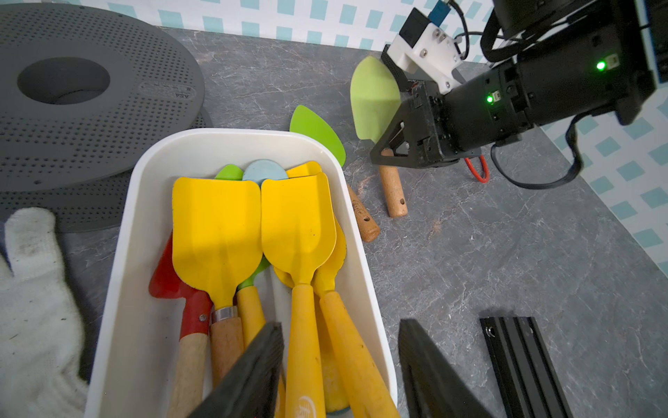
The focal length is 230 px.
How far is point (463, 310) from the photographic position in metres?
0.267

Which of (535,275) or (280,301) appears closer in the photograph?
(280,301)

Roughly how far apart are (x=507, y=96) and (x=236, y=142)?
8.83 inches

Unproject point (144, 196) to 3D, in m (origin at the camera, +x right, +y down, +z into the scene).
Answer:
(-0.140, -0.004, 0.168)

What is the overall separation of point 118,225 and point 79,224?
2.6 cm

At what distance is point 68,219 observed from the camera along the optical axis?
197mm

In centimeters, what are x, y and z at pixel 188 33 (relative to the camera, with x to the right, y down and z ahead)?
(-22.7, -24.0, 35.4)

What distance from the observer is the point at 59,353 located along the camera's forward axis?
0.153 m

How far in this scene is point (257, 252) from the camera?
206mm

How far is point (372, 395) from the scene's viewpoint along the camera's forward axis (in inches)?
5.49

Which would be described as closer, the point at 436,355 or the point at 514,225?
the point at 436,355

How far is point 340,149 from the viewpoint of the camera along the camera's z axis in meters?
0.320

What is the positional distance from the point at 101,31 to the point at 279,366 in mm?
312

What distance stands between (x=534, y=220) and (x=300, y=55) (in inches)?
18.62

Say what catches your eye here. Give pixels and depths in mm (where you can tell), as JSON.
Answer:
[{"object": "grey perforated disc", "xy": [91, 138], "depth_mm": 171}, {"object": "black rail", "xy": [521, 361], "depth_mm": 236}, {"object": "bright green shovel", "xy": [317, 133]}, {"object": "red shovel", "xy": [166, 276], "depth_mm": 172}, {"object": "storage box", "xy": [232, 131]}, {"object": "white glove", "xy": [32, 289]}]

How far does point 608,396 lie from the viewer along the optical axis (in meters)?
0.268

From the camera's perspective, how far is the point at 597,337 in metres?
0.304

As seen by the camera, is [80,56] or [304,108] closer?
[80,56]
